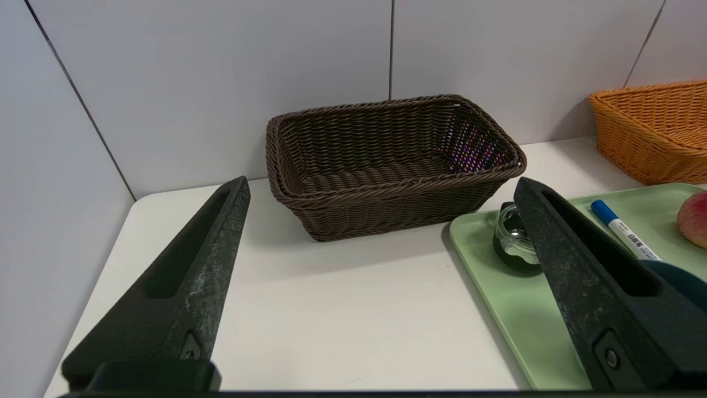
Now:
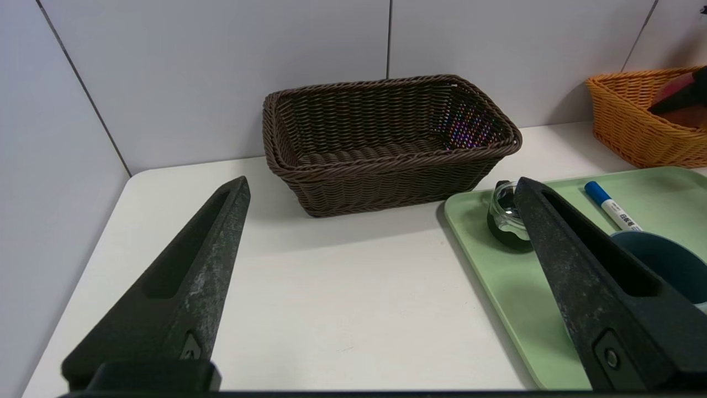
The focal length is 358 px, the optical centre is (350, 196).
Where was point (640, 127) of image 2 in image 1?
[645, 144]
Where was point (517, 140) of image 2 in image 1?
[521, 162]
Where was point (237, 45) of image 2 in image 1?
[240, 71]
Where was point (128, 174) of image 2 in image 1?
[132, 199]
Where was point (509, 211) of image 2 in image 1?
[515, 233]
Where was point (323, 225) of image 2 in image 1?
[327, 250]
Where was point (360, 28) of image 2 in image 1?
[362, 51]
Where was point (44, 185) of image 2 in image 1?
[49, 216]
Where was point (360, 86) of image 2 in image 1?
[363, 108]
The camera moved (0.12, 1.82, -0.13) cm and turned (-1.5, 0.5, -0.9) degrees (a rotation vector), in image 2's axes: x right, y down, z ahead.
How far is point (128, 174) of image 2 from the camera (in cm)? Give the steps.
In image 1: (132, 199)
Lens distortion: small
With the camera's turn undone = (132, 199) rotated by (1.5, -0.5, 0.9) degrees = (128, 186)
Shift in y = 186 - 174 = 12 px
Pixels from centre = 186 - 196 = -10 px
Depth = (focal length * move down - pixels from centre * move ahead) / shift = (358 * 1.82 - (-10) * (-0.13)) / 12 = (651.56 - 1.3) / 12 = 650.26 / 12 = 54.2 cm
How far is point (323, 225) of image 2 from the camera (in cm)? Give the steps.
In image 1: (327, 250)
Lens distortion: small
With the camera's turn undone = (327, 250) rotated by (1.5, -0.5, 0.9) degrees = (323, 240)
Shift in y = 240 - 225 = 15 px
Pixels from centre = 240 - 196 = 44 px
Depth = (focal length * move down - pixels from centre * move ahead) / shift = (358 * 1.82 - 44 * (-0.13)) / 15 = (651.56 - (-5.72)) / 15 = 657.28 / 15 = 43.8 cm
